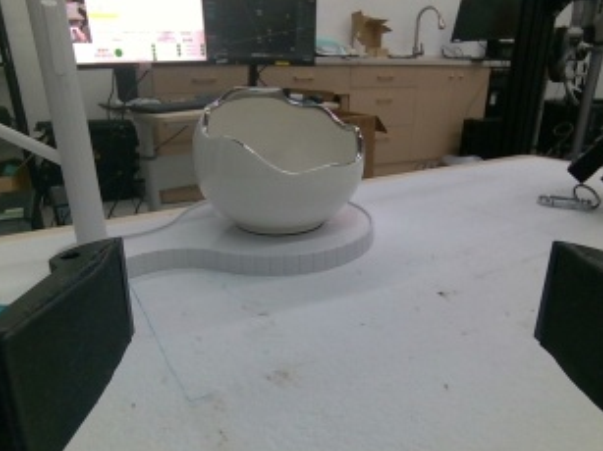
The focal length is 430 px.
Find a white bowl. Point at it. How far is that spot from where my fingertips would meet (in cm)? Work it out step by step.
Where the fingertips would meet: pixel (327, 261), depth: about 11.4 cm
White bowl: pixel (277, 151), depth: about 37.9 cm
Ahead = object depth - fingertip depth = 37.9 - 11.4 = 26.5 cm
Right of the fingertips: about -2.1 cm
Down from the fingertips: about -8.0 cm
Total distance = sqrt(ahead^2 + right^2 + down^2) = sqrt(26.5^2 + (-2.1)^2 + (-8.0)^2) = 27.8 cm
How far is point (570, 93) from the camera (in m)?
3.43
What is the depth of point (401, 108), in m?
3.11
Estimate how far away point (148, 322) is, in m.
0.24
